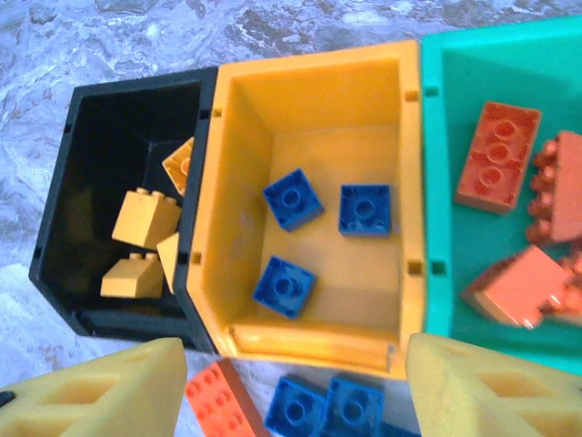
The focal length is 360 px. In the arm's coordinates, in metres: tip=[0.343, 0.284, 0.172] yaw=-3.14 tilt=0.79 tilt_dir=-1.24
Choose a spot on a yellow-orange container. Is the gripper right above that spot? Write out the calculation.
Yellow-orange container: pixel (334, 116)
Where the gripper would land: (359, 339)
Error right in the picture ≈ -0.010 m
Error up in the picture ≈ 0.151 m
Picture right, in the arm's axes = (cos(yaw), sin(yaw)) = (cos(-3.14), sin(-3.14)) = (-1.000, -0.002)
Picture up, in the arm's axes = (-sin(yaw), cos(yaw)) = (0.002, -1.000)
Move = error right · picture right + error up · picture up = -0.010 · (-1.000, -0.002) + 0.151 · (0.002, -1.000) = (0.010, -0.151) m
Target = tip + move = (0.343, 0.284) + (0.010, -0.151) = (0.353, 0.133) m
Length of the move = √(0.010² + (-0.151)²) = 0.151 m
Lined up (within 0.02 m)? 0.151 ≥ 0.02, so no
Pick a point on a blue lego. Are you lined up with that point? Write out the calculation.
Blue lego: pixel (365, 204)
Where the gripper would land: (359, 339)
Error right in the picture ≈ 0.006 m
Error up in the picture ≈ 0.084 m
Picture right, in the arm's axes = (cos(yaw), sin(yaw)) = (cos(-3.14), sin(-3.14)) = (-1.000, -0.002)
Picture up, in the arm's axes = (-sin(yaw), cos(yaw)) = (0.002, -1.000)
Move = error right · picture right + error up · picture up = 0.006 · (-1.000, -0.002) + 0.084 · (0.002, -1.000) = (-0.006, -0.084) m
Target = tip + move = (0.343, 0.284) + (-0.006, -0.084) = (0.337, 0.200) m
Length of the move = √((-0.006)² + (-0.084)²) = 0.084 m
Lined up (within 0.02 m)? 0.084 ≥ 0.02, so no
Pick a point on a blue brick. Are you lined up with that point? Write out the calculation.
Blue brick: pixel (294, 202)
Where the gripper would land: (359, 339)
Error right in the picture ≈ -0.044 m
Error up in the picture ≈ 0.093 m
Picture right, in the arm's axes = (cos(yaw), sin(yaw)) = (cos(-3.14), sin(-3.14)) = (-1.000, -0.002)
Picture up, in the arm's axes = (-sin(yaw), cos(yaw)) = (0.002, -1.000)
Move = error right · picture right + error up · picture up = -0.044 · (-1.000, -0.002) + 0.093 · (0.002, -1.000) = (0.044, -0.093) m
Target = tip + move = (0.343, 0.284) + (0.044, -0.093) = (0.387, 0.191) m
Length of the move = √(0.044² + (-0.093)²) = 0.103 m
Lined up (within 0.02 m)? 0.103 ≥ 0.02, so no
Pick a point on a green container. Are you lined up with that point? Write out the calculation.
Green container: pixel (526, 66)
Where the gripper would land: (359, 339)
Error right in the picture ≈ 0.101 m
Error up in the picture ≈ 0.138 m
Picture right, in the arm's axes = (cos(yaw), sin(yaw)) = (cos(-3.14), sin(-3.14)) = (-1.000, -0.002)
Picture up, in the arm's axes = (-sin(yaw), cos(yaw)) = (0.002, -1.000)
Move = error right · picture right + error up · picture up = 0.101 · (-1.000, -0.002) + 0.138 · (0.002, -1.000) = (-0.101, -0.138) m
Target = tip + move = (0.343, 0.284) + (-0.101, -0.138) = (0.242, 0.146) m
Length of the move = √((-0.101)² + (-0.138)²) = 0.171 m
Lined up (within 0.02 m)? 0.171 ≥ 0.02, so no
